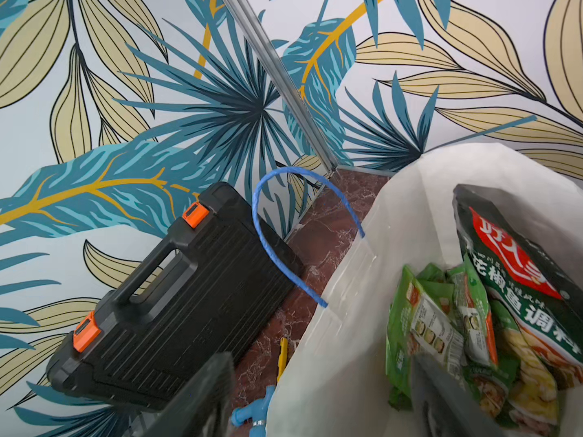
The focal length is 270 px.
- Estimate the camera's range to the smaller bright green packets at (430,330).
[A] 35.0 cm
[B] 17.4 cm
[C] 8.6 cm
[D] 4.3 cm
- [A] 35.0 cm
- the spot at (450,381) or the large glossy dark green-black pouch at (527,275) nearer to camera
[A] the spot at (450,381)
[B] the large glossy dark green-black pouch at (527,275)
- [A] the spot at (450,381)
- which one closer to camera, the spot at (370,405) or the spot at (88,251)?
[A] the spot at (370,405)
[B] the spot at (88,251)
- [A] the spot at (370,405)
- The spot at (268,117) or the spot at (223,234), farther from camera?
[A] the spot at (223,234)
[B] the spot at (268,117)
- [B] the spot at (268,117)
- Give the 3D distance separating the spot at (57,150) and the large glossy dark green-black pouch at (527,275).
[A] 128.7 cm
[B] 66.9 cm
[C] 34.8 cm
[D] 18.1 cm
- [B] 66.9 cm
